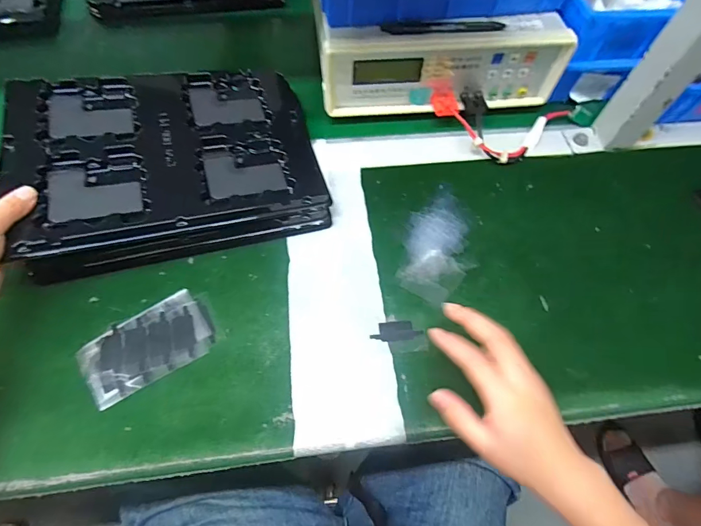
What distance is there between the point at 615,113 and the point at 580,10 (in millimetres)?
122

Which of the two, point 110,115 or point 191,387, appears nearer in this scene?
point 191,387

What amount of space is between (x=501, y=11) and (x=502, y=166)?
6.63 inches

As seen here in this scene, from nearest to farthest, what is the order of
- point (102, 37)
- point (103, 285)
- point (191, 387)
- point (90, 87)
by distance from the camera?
1. point (191, 387)
2. point (103, 285)
3. point (90, 87)
4. point (102, 37)

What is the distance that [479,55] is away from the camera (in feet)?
1.462

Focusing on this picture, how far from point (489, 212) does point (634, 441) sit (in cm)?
91.5

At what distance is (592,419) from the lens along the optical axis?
34.4cm

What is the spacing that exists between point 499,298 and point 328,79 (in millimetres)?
306

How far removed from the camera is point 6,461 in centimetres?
30.8

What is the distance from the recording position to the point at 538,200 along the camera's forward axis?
459 millimetres

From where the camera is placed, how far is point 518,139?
489 mm

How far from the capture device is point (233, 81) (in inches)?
18.38

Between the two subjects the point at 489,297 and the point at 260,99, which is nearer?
the point at 489,297

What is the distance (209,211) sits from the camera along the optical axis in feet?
1.245

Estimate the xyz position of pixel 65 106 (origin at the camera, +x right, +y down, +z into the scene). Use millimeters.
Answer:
(-299, -164, 407)

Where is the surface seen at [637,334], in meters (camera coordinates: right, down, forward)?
(0.278, 0.069, 0.375)

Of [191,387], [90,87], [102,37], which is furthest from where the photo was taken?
[102,37]

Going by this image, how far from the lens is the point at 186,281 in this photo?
15.40 inches

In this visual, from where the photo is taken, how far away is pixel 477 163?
1.545 feet

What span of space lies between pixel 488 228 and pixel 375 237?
12.7 centimetres

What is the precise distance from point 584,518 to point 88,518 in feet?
3.965

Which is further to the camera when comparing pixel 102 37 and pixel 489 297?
pixel 102 37

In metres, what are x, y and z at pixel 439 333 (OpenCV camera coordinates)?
(0.074, 0.058, 0.323)
